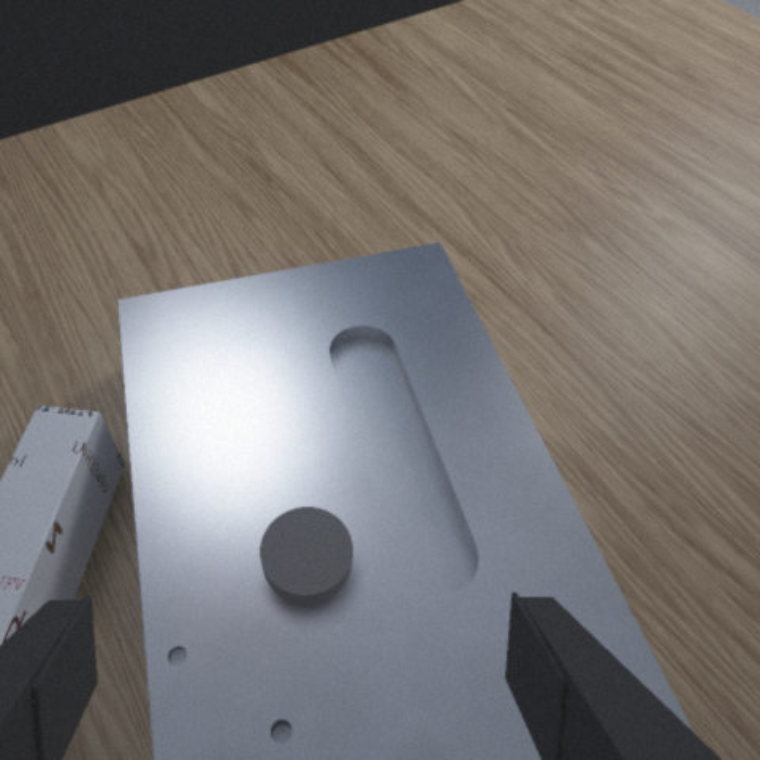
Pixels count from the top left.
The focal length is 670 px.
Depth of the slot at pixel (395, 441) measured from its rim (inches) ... 0.3
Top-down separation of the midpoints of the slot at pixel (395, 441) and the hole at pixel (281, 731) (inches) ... 4.0
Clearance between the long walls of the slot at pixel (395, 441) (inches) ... 1.1
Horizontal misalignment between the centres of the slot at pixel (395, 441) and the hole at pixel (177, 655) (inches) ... 4.0
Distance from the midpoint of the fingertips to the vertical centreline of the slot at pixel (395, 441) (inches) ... 3.9
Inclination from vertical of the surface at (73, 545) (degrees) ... 0
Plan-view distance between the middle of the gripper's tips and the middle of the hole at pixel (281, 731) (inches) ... 0.4
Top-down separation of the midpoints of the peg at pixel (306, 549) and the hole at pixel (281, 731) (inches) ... 2.0
